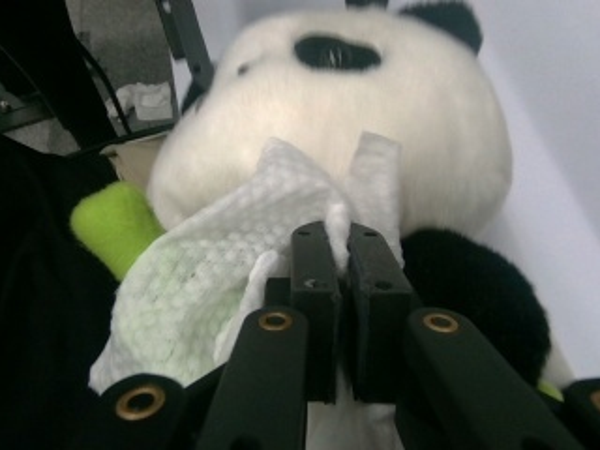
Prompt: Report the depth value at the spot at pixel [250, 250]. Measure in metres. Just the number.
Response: 0.109

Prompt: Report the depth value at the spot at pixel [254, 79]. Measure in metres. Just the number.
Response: 0.144

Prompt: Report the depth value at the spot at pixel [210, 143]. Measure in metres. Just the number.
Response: 0.135

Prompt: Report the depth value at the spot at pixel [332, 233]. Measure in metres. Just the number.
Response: 0.105

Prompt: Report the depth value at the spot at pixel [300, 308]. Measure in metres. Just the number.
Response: 0.076

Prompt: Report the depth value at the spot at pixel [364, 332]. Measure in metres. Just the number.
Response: 0.077

